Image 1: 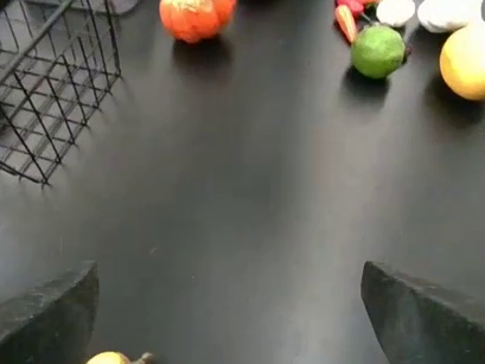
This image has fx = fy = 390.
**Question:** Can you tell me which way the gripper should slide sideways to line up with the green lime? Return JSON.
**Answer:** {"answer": "right"}

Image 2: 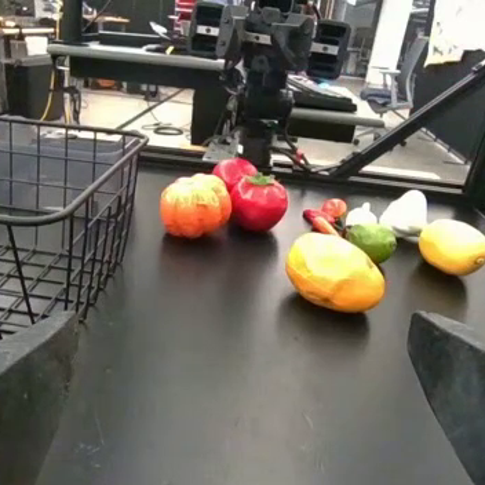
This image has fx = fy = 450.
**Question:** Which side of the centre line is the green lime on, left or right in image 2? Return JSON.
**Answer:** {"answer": "right"}

